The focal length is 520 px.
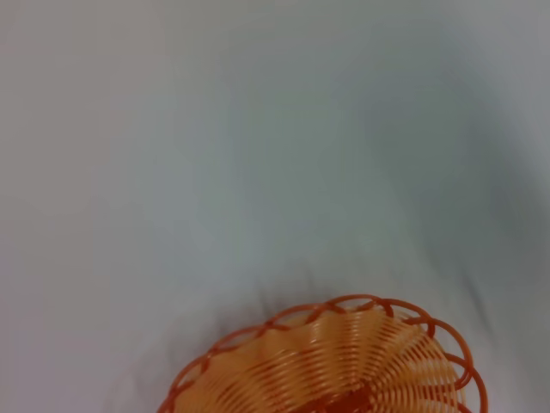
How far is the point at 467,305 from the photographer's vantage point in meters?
0.34

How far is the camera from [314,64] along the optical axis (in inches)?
14.35

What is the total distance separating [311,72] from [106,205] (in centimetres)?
16.7

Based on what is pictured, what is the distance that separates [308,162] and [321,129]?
2.4cm

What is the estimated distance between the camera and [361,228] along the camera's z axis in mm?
349

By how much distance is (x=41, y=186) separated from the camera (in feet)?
1.19

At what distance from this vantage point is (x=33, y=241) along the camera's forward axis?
0.36 meters

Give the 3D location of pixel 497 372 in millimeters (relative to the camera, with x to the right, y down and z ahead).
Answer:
(142, 102, 339)

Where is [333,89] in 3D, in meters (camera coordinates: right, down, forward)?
(0.040, -0.084, 0.362)

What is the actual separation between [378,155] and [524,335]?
0.15 metres

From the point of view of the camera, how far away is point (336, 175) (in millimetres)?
354

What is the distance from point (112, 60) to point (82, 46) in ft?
0.07

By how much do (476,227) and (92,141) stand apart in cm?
26.5

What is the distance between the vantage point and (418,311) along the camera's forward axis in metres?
0.34

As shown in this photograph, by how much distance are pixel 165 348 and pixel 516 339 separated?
22.6 cm

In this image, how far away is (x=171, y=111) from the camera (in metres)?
0.36

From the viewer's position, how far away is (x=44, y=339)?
0.35 metres

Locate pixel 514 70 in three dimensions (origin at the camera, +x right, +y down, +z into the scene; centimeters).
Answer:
(16.5, -9.8, 36.6)
